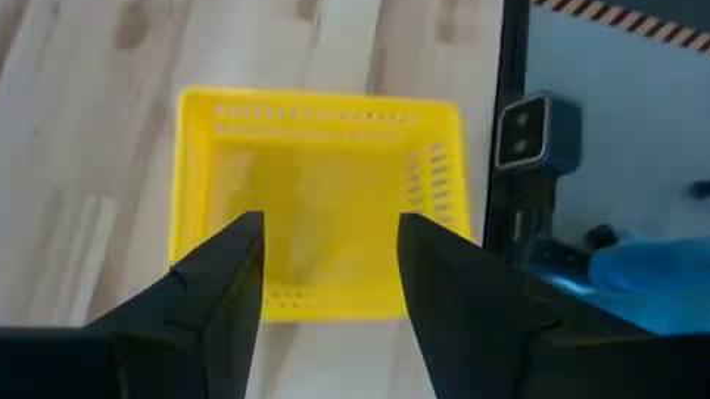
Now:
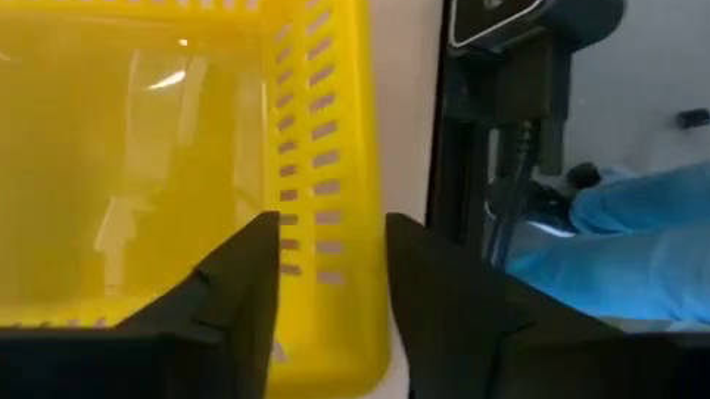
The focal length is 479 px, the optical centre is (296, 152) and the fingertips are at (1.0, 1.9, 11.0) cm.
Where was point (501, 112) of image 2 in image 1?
[523, 202]
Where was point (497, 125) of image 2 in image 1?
[520, 209]
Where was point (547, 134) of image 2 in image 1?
[545, 218]
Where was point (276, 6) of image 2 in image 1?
[409, 146]
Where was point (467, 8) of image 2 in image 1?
[505, 148]
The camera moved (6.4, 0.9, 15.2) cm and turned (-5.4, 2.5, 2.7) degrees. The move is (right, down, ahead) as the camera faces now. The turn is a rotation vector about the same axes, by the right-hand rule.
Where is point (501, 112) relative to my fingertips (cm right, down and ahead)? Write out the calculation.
In image 1: (523, 202)
Lens distortion: small
Corrected for the turn = (523, 202) rotated by (5.4, -2.5, -2.7) degrees = (498, 146)
Shift in y = 146 − 112 = 34 px
Pixels from centre = 146 − 152 = -6 px
Depth = (focal length × move down − pixels from centre × move ahead) ÷ shift = (479 × 0.9 − (-6) × 15.2) ÷ 34 = (431.1 − (-91.2)) ÷ 34 = 522.3 ÷ 34 = 15.4 cm
Right of the camera = (x − centre x) × depth ÷ focal length = (501 − 296) × 15.4 ÷ 479 = 6.6 cm
Down from the camera = (y − centre y) × depth ÷ focal length = (112 − 152) × 15.4 ÷ 479 = -1.3 cm
Offset = (right, down, depth) − fingertips = (6.6, -1.3, 15.4) − (1.0, 1.9, 11.0) = (5.6, -3.2, 4.4) cm
Between the fingers? no
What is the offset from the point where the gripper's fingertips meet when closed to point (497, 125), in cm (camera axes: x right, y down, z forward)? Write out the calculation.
In image 1: (520, 209)
Lens distortion: small
Corrected for the turn = (520, 209) rotated by (5.4, -2.5, -2.7) degrees = (495, 153)
Shift in y = 153 − 125 = 28 px
Pixels from centre = 153 − 152 = 1 px
Depth = (focal length × move down − pixels from centre × move ahead) ÷ shift = (479 × 0.9 − 1 × 15.2) ÷ 28 = (431.1 − 15.2) ÷ 28 = 415.9 ÷ 28 = 14.9 cm
Right of the camera = (x − centre x) × depth ÷ focal length = (497 − 296) × 14.9 ÷ 479 = 6.3 cm
Down from the camera = (y − centre y) × depth ÷ focal length = (125 − 152) × 14.9 ÷ 479 = -0.8 cm
Offset = (right, down, depth) − fingertips = (6.3, -0.8, 14.9) − (1.0, 1.9, 11.0) = (5.3, -2.7, 3.9) cm
Between the fingers? no
